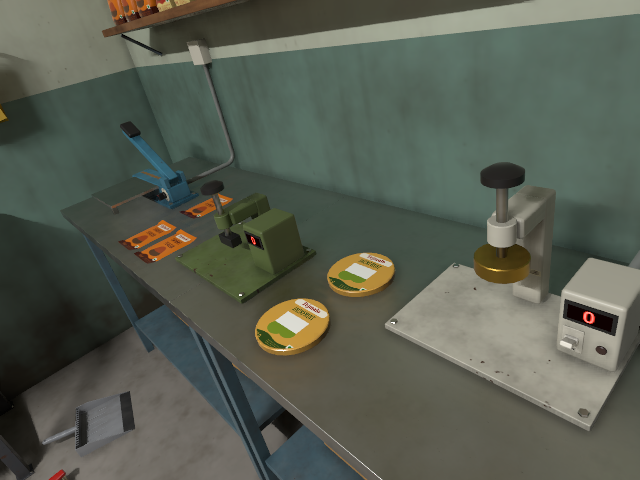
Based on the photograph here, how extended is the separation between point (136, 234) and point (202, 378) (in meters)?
0.62

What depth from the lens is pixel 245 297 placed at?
94.6cm

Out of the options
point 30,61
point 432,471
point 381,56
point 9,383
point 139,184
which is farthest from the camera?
point 9,383

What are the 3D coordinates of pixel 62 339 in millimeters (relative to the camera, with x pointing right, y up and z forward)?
(-1302, -503, 2159)

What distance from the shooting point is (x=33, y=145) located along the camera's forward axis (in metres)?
1.88

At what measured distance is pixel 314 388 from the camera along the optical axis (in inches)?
27.57

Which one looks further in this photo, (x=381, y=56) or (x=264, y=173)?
(x=264, y=173)

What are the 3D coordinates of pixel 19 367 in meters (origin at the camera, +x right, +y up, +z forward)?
(-1.450, -0.615, 2.059)

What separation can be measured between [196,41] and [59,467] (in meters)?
1.70

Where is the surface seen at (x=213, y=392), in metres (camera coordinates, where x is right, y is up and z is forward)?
(-0.393, -0.563, 1.575)

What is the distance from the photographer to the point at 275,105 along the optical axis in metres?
1.39

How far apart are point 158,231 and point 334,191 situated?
583 mm

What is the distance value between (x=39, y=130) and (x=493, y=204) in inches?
75.14

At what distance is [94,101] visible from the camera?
1992mm

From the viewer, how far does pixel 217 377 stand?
1.19 m

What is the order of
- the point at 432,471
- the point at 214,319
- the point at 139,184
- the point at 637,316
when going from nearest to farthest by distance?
1. the point at 432,471
2. the point at 637,316
3. the point at 214,319
4. the point at 139,184

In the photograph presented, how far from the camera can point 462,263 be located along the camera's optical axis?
35.83 inches

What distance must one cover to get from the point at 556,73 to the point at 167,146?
76.90 inches

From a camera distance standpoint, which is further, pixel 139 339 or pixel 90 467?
pixel 139 339

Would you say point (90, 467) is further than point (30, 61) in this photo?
No

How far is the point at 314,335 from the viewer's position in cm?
78.9

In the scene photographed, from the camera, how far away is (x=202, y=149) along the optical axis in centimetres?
195.6

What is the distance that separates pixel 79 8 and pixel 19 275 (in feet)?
4.02
